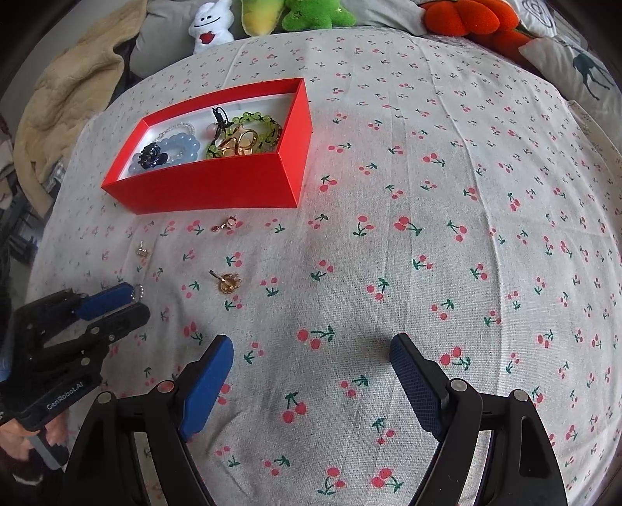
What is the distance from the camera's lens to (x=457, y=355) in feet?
0.354

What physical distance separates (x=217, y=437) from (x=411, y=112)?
1.025 feet

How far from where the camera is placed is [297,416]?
0.361 feet

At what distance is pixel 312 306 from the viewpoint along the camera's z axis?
0.131 m

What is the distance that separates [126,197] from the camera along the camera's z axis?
0.526ft

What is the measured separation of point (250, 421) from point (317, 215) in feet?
0.442

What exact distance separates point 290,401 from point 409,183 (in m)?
0.163

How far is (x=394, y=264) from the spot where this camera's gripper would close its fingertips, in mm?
63

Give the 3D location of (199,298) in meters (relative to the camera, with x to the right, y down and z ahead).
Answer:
(-0.073, 0.016, 0.144)

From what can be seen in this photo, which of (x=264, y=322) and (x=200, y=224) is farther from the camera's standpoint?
(x=200, y=224)

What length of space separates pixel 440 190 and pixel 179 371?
0.718 ft

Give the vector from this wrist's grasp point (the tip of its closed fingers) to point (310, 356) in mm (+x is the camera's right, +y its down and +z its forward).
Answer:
(-2, 7, -8)

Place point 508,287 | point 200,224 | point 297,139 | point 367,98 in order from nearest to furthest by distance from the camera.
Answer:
1. point 508,287
2. point 297,139
3. point 200,224
4. point 367,98

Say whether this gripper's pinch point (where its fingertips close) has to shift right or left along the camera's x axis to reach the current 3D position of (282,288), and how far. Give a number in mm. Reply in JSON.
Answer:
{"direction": "left", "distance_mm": 19}

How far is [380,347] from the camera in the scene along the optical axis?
117 mm

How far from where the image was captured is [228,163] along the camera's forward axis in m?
0.123

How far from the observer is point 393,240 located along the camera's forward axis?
0.461 feet

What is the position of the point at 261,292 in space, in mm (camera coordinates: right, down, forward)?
(-30, 11, 140)

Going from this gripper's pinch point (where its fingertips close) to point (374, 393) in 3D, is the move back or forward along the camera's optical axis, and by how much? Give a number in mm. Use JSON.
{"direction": "back", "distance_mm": 20}

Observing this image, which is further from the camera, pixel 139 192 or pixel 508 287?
pixel 139 192

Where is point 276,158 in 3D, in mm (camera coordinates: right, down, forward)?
(-19, -62, 118)

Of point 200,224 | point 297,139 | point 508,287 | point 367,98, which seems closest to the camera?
point 508,287

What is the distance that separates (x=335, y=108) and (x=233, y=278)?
182 mm

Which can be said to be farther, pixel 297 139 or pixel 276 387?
pixel 297 139

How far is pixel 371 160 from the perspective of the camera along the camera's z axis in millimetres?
170

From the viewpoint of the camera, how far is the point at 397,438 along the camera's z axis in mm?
97

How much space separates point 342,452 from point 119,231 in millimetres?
264
